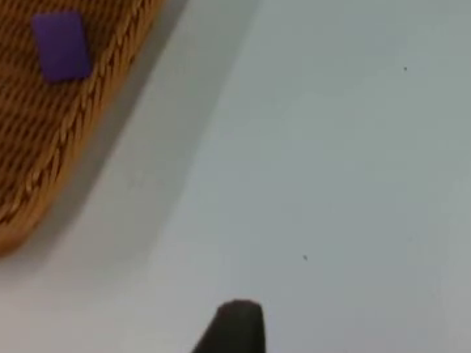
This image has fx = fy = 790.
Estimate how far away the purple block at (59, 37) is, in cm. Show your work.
Actual size ≈ 4.3 cm
Endpoints: (54, 13), (69, 80)
Size in the image = √((69 - 54)² + (80 - 13)²) = 69 px
Depth = focal length × actual size / size in the image = 790 × 4.3 / 69 = 49.2 cm
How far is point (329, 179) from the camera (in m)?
0.48
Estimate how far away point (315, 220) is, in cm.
45.5
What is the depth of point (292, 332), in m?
0.41
